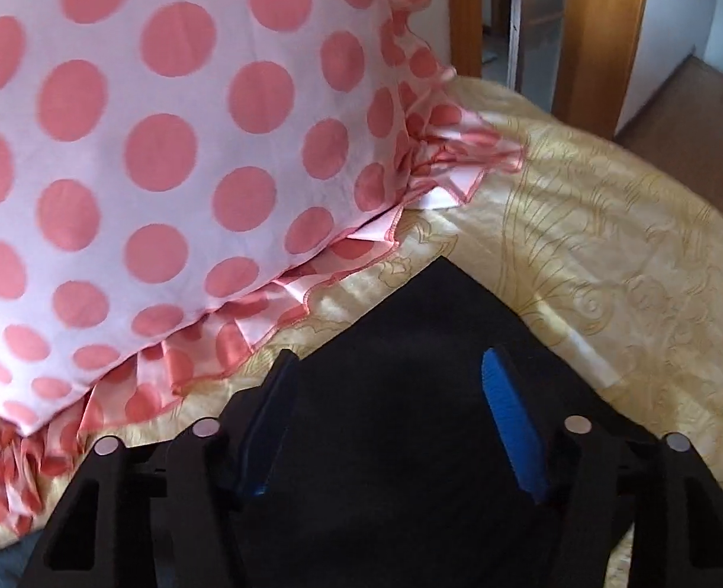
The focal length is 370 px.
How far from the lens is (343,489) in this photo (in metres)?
0.137

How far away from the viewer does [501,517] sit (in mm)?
119

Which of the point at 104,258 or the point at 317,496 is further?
the point at 317,496

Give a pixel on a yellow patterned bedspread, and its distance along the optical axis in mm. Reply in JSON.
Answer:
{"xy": [659, 266], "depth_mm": 160}

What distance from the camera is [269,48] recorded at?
0.107 meters

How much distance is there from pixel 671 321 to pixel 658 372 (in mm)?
33

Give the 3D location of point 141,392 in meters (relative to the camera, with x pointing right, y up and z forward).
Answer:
(-0.122, -0.056, 0.172)

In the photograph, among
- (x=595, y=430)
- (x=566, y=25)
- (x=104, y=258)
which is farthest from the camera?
(x=566, y=25)

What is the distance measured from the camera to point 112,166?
0.098 meters

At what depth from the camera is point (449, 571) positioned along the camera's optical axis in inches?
4.34

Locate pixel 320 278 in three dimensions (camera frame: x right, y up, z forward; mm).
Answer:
(-21, 8, 185)

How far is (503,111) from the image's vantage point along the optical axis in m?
0.251

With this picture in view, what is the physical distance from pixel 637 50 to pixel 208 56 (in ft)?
4.671

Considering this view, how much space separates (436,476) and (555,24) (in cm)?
139.6

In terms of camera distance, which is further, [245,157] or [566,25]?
[566,25]

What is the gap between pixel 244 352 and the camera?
0.586ft

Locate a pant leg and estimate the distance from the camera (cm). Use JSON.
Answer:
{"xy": [441, 314], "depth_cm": 16.8}

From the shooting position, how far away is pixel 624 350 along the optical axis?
0.142m

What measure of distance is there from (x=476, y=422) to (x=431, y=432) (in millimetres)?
19
